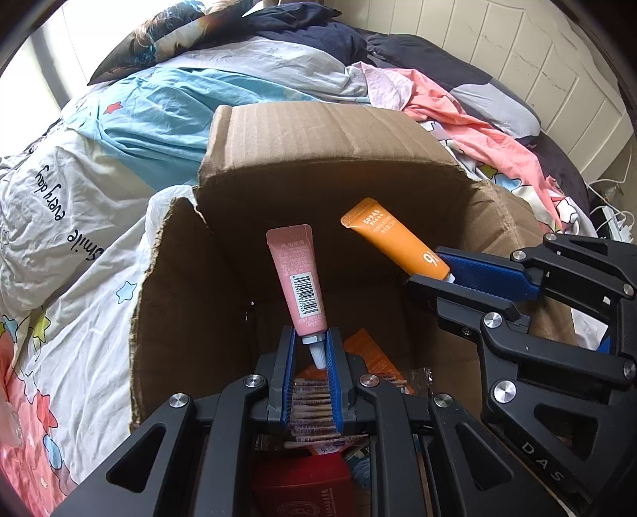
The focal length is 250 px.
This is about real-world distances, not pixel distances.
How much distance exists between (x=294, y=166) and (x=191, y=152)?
0.255 meters

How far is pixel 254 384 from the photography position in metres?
0.075

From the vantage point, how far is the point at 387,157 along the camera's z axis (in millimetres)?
110

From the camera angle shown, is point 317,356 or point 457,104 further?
point 457,104

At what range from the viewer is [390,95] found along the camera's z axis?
35.2cm

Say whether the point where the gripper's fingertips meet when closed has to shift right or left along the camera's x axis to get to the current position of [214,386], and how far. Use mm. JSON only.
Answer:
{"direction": "left", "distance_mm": 53}

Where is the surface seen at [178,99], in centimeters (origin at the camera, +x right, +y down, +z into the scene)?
(-19.5, -25.9, 25.9)

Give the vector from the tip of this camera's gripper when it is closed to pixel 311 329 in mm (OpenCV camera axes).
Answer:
(1, -8, -16)

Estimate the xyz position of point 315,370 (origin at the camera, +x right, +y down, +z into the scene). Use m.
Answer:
(0.005, 0.077, 0.184)

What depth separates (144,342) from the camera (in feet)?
0.239

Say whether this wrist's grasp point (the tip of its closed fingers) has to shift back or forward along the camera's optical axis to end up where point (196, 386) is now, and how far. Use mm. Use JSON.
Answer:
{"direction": "back", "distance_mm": 28}

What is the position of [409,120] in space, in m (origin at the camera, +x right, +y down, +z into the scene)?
(0.069, -0.105, 0.135)

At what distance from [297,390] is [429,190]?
163 mm

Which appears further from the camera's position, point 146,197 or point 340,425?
point 146,197

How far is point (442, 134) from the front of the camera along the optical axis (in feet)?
1.102

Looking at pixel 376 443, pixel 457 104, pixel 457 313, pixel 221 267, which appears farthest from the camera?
pixel 457 104

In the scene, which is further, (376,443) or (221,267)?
(221,267)

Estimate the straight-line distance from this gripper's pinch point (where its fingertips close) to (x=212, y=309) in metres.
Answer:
0.059

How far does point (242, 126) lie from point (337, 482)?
23.0 centimetres

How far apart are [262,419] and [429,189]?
14.2 cm

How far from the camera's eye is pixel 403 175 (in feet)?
0.388

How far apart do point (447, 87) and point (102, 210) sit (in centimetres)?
81.3

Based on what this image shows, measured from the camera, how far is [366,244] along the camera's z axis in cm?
17.1

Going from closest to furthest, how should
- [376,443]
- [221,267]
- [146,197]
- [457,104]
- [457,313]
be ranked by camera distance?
[376,443], [457,313], [221,267], [146,197], [457,104]

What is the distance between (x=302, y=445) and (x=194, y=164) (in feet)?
1.134

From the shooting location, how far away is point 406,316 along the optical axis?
0.225 meters

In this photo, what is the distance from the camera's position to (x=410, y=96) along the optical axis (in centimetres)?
35.8
